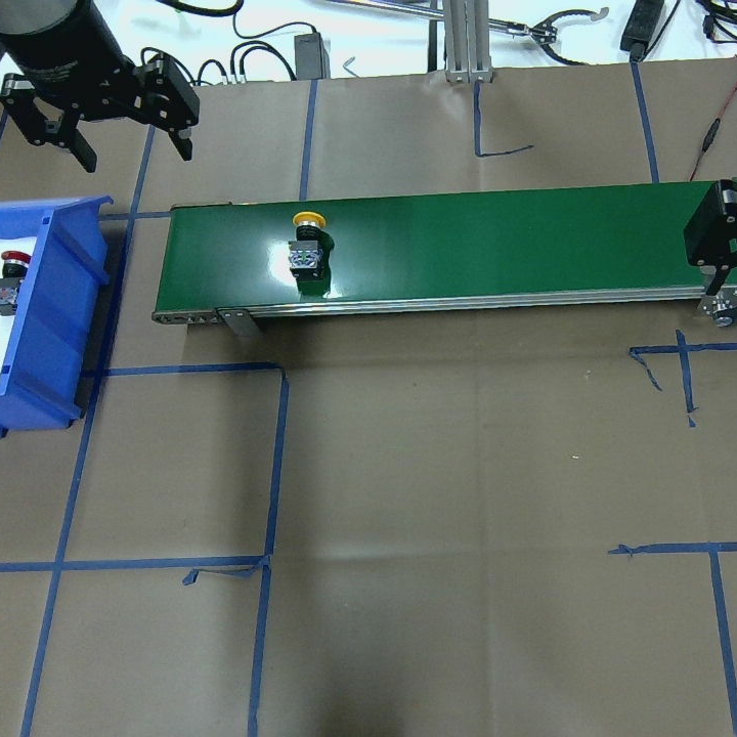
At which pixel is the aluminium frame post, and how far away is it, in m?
(467, 25), 0.978 m
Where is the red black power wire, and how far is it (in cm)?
(710, 135), 100.4 cm
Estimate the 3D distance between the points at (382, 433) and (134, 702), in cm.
38.1
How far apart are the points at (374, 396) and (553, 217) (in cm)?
31.1
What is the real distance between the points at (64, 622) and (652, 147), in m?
0.937
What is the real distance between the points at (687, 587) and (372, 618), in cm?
33.9
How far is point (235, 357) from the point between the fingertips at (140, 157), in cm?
29.6
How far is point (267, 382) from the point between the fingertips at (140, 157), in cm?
31.0
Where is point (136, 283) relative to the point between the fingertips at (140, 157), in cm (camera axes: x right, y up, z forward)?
-13.2, -8.6, 27.7
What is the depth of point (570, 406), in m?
0.855
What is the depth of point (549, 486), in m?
0.812
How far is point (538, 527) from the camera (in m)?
0.797
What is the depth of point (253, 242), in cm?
89.7
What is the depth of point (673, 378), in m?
0.862
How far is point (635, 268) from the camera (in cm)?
84.2
